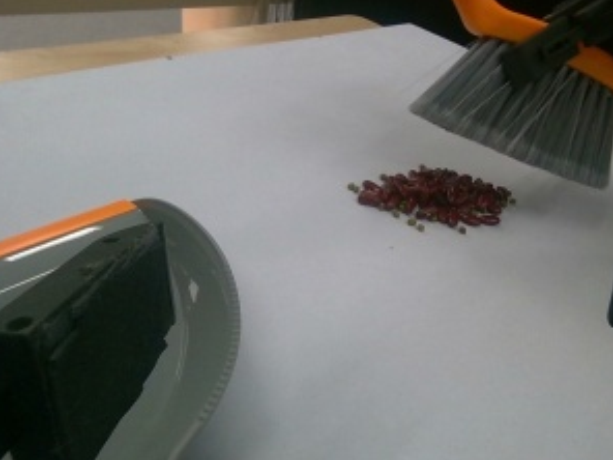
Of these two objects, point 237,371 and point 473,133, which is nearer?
point 237,371

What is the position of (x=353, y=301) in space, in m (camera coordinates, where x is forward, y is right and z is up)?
(0.228, 0.024, -0.036)

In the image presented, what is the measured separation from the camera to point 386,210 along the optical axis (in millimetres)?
293

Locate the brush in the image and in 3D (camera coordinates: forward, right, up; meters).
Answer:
[529, 96], at (0.259, 0.134, 0.080)

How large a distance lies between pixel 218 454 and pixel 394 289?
120 mm

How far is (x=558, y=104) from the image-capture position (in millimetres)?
260

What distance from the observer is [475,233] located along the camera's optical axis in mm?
289

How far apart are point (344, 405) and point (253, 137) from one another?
0.711 feet

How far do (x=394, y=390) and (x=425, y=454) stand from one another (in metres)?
0.03

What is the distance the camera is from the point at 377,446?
173 mm

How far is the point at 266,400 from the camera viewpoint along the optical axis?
0.18 meters

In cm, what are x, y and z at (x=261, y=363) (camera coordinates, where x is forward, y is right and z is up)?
(19.4, -1.9, -5.7)

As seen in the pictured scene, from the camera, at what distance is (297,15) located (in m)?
1.60

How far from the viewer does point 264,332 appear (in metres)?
0.21

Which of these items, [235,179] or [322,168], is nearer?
[235,179]

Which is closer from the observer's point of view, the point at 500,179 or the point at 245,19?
the point at 500,179

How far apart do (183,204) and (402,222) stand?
0.442 feet

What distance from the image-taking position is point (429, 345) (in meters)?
0.21
